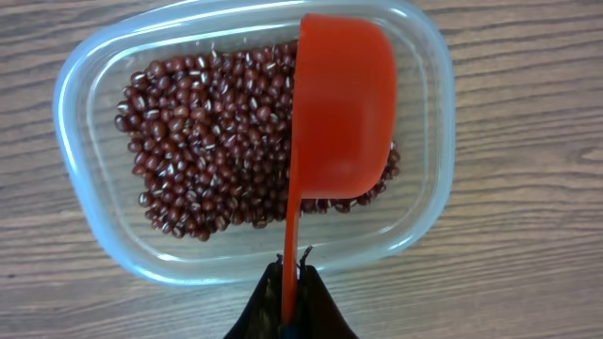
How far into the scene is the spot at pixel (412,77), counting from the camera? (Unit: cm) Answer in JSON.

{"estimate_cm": 19.3}

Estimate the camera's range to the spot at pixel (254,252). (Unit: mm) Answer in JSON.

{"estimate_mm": 220}

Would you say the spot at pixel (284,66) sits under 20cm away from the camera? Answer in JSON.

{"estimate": true}

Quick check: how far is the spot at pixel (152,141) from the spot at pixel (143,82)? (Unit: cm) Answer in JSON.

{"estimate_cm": 2.7}

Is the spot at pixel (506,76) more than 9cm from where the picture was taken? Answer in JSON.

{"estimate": true}

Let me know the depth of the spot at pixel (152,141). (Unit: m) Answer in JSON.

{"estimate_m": 0.146}

